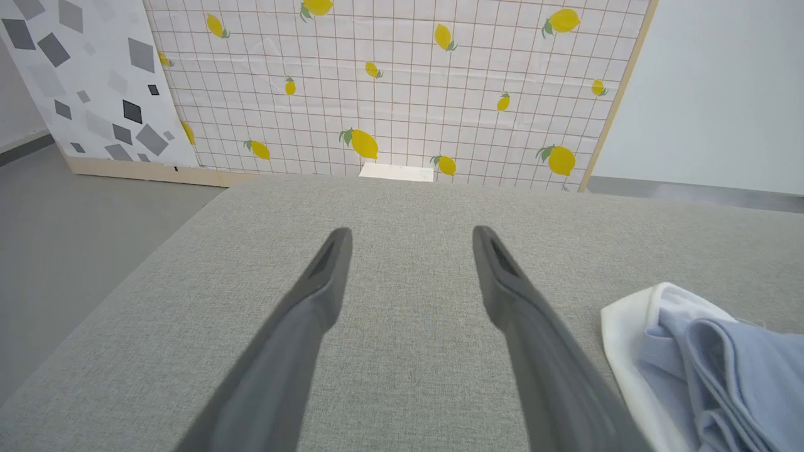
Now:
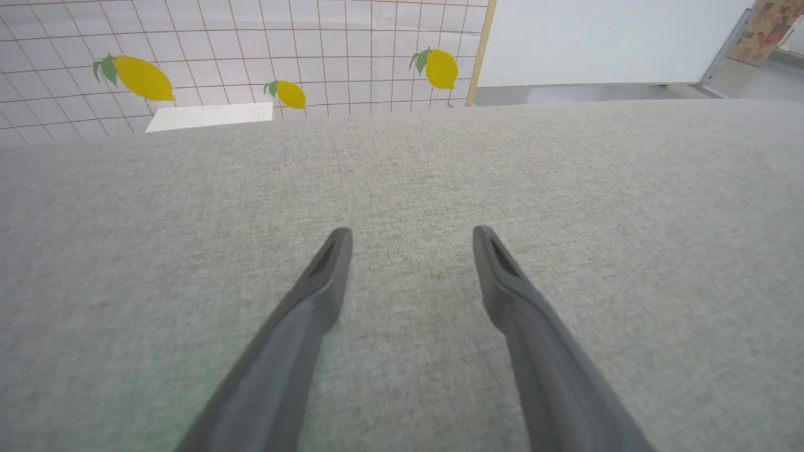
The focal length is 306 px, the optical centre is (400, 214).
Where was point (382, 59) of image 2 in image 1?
[516, 149]
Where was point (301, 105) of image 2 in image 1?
[451, 173]
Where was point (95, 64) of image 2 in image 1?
[342, 132]
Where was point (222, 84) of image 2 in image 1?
[406, 153]
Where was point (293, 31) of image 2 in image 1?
[459, 127]
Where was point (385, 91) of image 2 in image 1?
[513, 171]
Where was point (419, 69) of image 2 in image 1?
[543, 158]
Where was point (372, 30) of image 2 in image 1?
[512, 130]
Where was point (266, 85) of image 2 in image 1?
[433, 157]
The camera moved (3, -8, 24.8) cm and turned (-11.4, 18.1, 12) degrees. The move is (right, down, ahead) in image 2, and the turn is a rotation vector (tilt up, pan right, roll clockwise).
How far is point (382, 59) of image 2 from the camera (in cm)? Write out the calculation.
In image 1: (516, 149)
Lens distortion: small
Corrected for the turn = (516, 149) rotated by (11.4, -18.1, -12) degrees = (397, 74)
Parallax in x = 397 - 382 = 15 px
Pixels from centre = 397 - 400 = -3 px
Depth = (focal length * move right - pixels from centre * move ahead) / parallax = (306 * 3 - (-3) * 24.8) / 15 = (918 - (-74.4)) / 15 = 992.4 / 15 = 66.2 cm
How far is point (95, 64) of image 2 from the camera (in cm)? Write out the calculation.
In image 1: (342, 132)
Lens distortion: too large to triangulate
Depth by eye ≈ 51.4 cm
